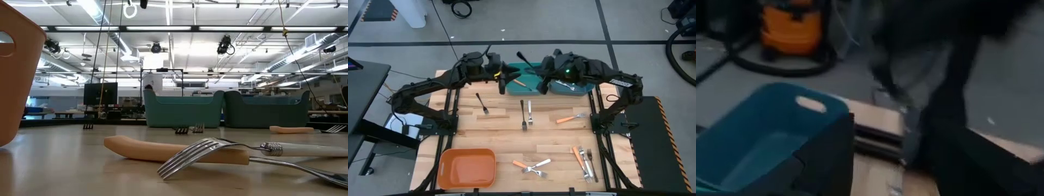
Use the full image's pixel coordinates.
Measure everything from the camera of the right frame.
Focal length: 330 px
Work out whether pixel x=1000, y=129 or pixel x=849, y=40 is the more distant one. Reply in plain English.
Pixel x=849, y=40, it's more distant.
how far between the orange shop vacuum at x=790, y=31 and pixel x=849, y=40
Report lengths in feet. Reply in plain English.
Looks like 2.1 feet.
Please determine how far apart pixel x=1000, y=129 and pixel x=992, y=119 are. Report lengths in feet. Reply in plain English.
0.4 feet or so.
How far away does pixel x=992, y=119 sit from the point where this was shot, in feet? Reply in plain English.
It's roughly 7.8 feet from the lens.
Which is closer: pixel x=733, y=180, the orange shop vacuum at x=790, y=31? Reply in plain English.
Pixel x=733, y=180, I think.
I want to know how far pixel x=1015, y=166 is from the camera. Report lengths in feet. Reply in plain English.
The depth is 0.2 feet.
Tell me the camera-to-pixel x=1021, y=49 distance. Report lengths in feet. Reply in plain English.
Roughly 12.0 feet from the viewpoint.
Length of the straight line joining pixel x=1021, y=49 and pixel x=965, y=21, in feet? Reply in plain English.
~12.8 feet
